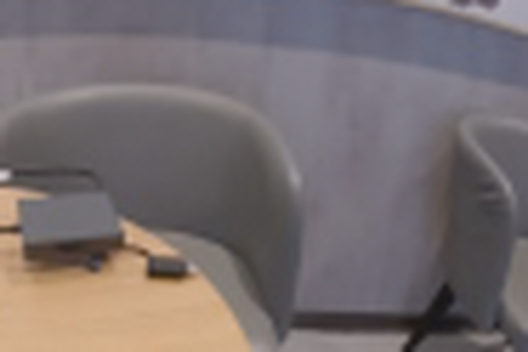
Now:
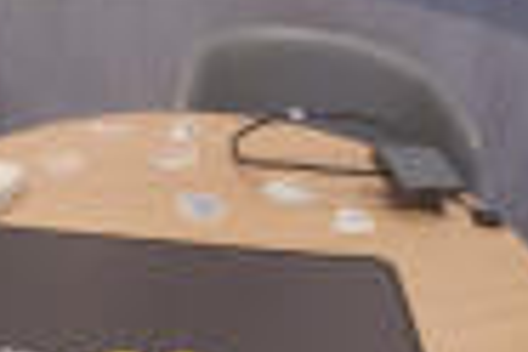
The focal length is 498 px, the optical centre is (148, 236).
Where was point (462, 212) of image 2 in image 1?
[135, 265]
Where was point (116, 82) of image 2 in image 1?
out of view
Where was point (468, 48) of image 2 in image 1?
[314, 81]
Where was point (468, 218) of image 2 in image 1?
[139, 271]
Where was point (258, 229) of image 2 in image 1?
out of view
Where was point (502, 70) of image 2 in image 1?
[357, 99]
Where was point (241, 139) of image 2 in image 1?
out of view
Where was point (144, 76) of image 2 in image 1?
out of view
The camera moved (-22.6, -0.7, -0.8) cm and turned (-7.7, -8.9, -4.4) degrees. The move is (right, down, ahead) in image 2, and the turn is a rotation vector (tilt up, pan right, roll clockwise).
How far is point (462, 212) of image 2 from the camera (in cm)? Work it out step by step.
Match in image 1: (135, 265)
Lens distortion: too large to triangulate
Depth ~ 37.3 cm
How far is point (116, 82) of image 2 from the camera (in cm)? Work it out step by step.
Match in image 1: out of view, so can't triangulate
Depth ~ 148.5 cm
